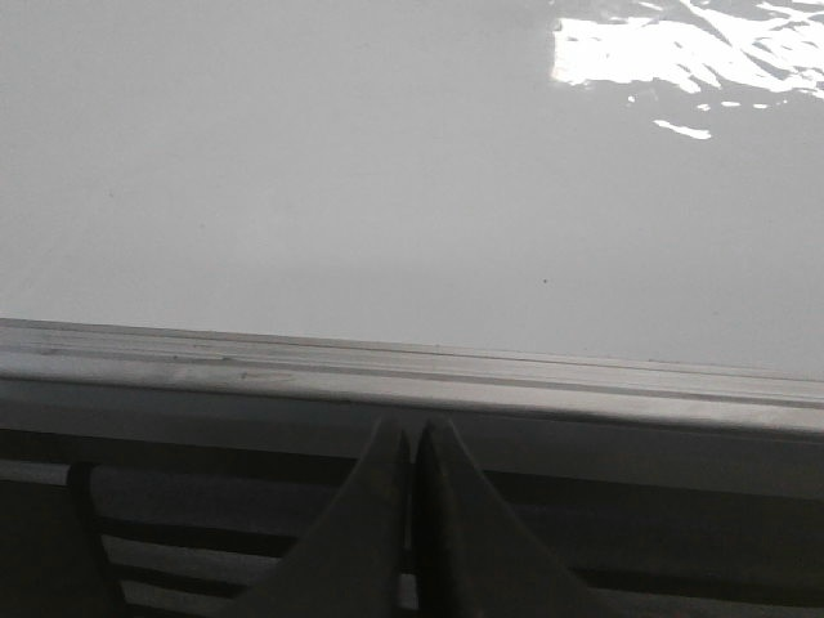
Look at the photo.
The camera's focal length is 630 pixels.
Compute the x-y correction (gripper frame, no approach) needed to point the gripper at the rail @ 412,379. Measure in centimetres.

right 0.1; down 2.5

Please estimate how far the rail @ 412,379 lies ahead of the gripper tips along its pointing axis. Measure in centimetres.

7.6

